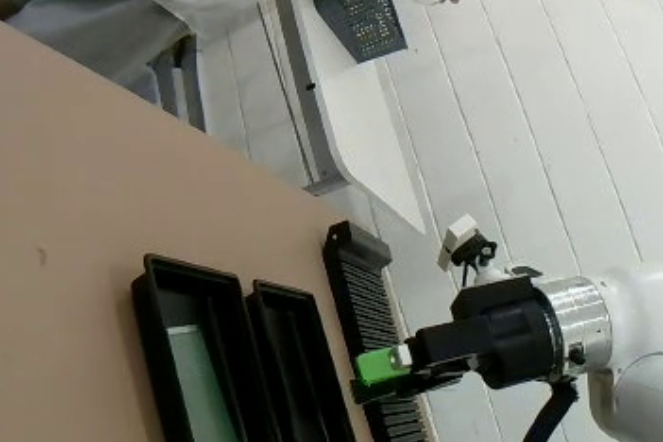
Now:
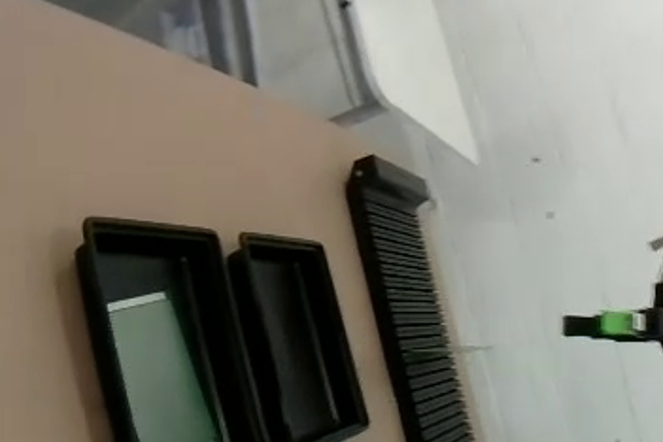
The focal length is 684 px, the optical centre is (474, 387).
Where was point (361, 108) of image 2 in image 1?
[323, 182]
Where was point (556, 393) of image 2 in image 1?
out of view
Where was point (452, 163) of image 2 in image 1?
[404, 232]
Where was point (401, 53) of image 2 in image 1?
[357, 131]
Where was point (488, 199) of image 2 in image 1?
[432, 268]
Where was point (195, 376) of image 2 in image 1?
[222, 396]
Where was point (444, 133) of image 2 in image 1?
[396, 204]
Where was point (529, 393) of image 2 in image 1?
out of view
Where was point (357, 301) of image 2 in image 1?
[337, 347]
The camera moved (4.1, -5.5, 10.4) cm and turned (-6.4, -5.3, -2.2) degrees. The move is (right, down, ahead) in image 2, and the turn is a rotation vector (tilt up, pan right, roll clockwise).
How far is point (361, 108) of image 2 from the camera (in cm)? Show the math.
In image 1: (323, 182)
Lens distortion: too large to triangulate
Depth by eye ≈ 125.4 cm
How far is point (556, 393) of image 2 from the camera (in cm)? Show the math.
In image 1: out of view, so can't triangulate
Depth by eye ≈ 200.3 cm
